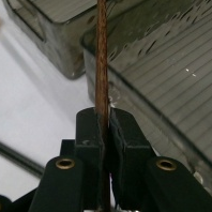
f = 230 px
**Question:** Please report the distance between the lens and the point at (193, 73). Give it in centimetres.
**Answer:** roughly 25.2 centimetres

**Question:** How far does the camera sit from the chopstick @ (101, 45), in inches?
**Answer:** roughly 5.2 inches

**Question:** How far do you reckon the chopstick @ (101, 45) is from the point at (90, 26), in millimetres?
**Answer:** roughly 78 millimetres

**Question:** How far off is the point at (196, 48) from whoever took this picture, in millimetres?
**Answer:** roughly 269 millimetres

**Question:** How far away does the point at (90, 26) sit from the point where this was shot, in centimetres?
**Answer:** roughly 20.1 centimetres

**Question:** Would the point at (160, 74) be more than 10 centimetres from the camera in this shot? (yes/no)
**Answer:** yes

